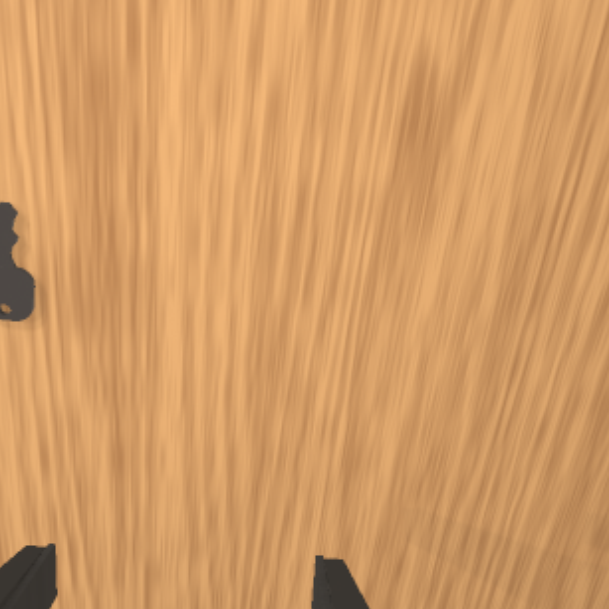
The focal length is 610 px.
i need the depth for the spot at x=340, y=22
Answer in a sentence. The spot at x=340, y=22 lies at roughly 21 centimetres from the camera.
distance from camera to the key at x=2, y=272? Answer in a sentence. The key at x=2, y=272 sits 21 centimetres from the camera.
How far is the spot at x=123, y=429 from me, looking through this camera? Answer in a sentence. Seen from the camera, the spot at x=123, y=429 lies at a depth of 24 centimetres.
Let me know whether the spot at x=358, y=219 is farther from the camera than 40 centimetres. Return a boolean. false
Say which is nearer to the lens: the spot at x=104, y=84 or the spot at x=175, y=371. Answer in a sentence. From the camera's viewpoint, the closer of the spot at x=104, y=84 and the spot at x=175, y=371 is the spot at x=104, y=84.
What's the as-the-crow-flies distance from the key at x=2, y=272 to the spot at x=104, y=84? Answer in a sentence. Going straight from the key at x=2, y=272 to the spot at x=104, y=84 covers 7 centimetres.
Calculate the distance from the spot at x=123, y=429 to the spot at x=340, y=22. Answer in a sentence. A straight line from the spot at x=123, y=429 to the spot at x=340, y=22 would be 16 centimetres long.
What's the distance to the spot at x=373, y=244 from the camera position? Answer in a sentence. The spot at x=373, y=244 sits 24 centimetres from the camera.
